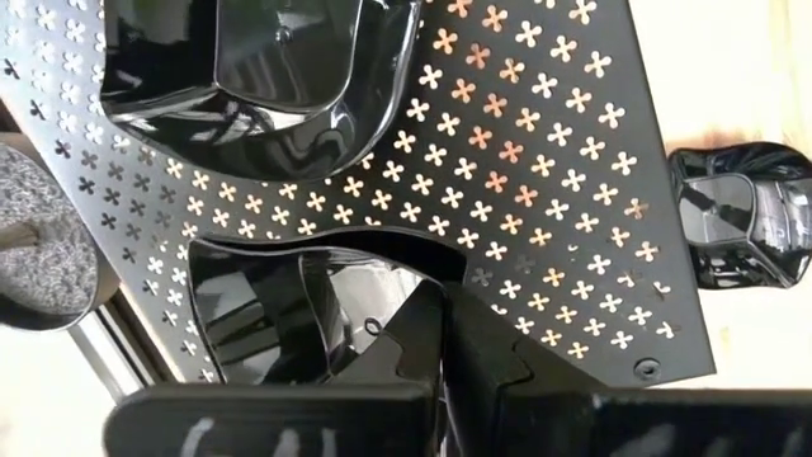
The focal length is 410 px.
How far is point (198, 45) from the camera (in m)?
0.126
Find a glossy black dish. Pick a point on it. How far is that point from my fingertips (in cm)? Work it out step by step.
Where the fingertips would meet: pixel (446, 303), depth ≈ 11.0 cm
Glossy black dish: pixel (251, 84), depth ≈ 13.0 cm
Ahead = object depth − fingertip depth = 13.0 − 11.0 = 2.0 cm
Right of the fingertips ≈ -6.0 cm
Down from the fingertips ≈ -6.6 cm
Total distance = √(ahead² + right² + down²) = √(2.0² + (-6.0)² + (-6.6)²) = 9.1 cm
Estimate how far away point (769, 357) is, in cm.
28.9
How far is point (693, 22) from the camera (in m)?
0.230
